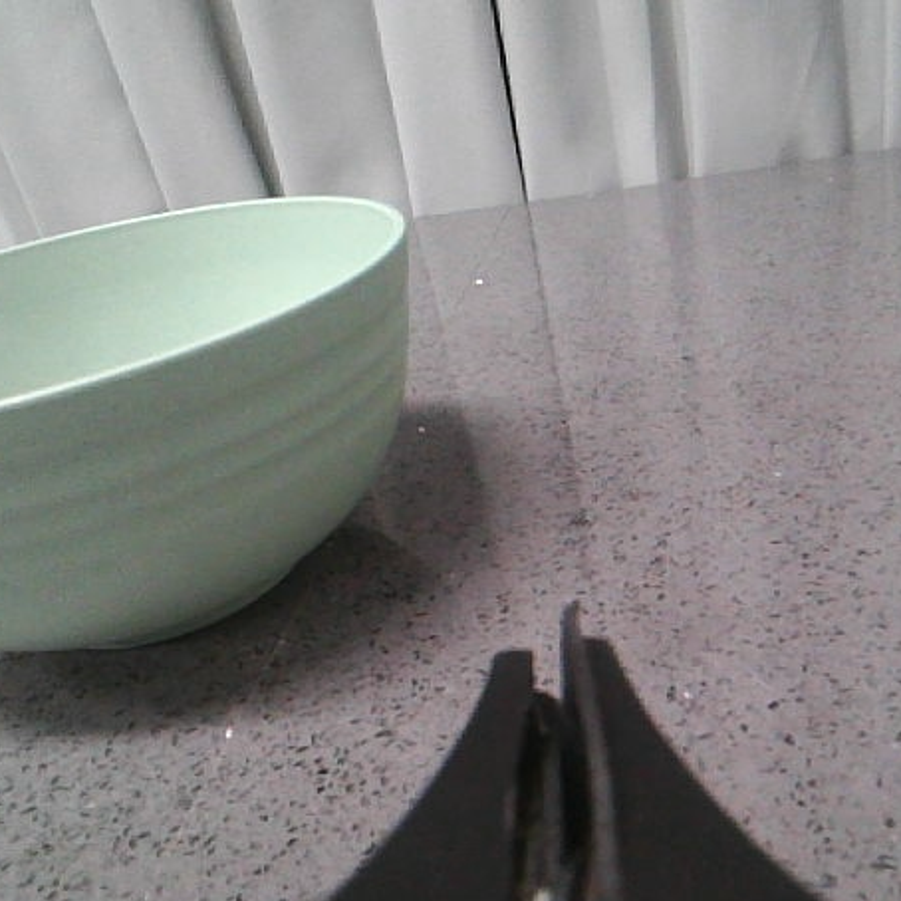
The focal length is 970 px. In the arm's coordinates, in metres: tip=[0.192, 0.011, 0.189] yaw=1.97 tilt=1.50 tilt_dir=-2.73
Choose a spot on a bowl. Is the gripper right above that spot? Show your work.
Bowl: pixel (128, 427)
Where the gripper would land: below the picture
Offset right in the picture ≈ -0.092 m
Offset up in the picture ≈ 0.102 m
Picture right, in the arm's axes = (cos(yaw), sin(yaw)) = (cos(1.97), sin(1.97)) = (-0.389, 0.921)
Picture up, in the arm's axes = (-sin(yaw), cos(yaw)) = (-0.921, -0.389)
Move = offset right × picture right + offset up × picture up = -0.092 × (-0.389, 0.921) + 0.102 × (-0.921, -0.389) = (-0.058, -0.124) m
Target = tip + move = (0.192, 0.011) + (-0.058, -0.124) = (0.134, -0.113) m
Length of the move = √((-0.058)² + (-0.124)²) = 0.137 m
Lined up (within 0.02 m)? 0.137 ≥ 0.02, so no
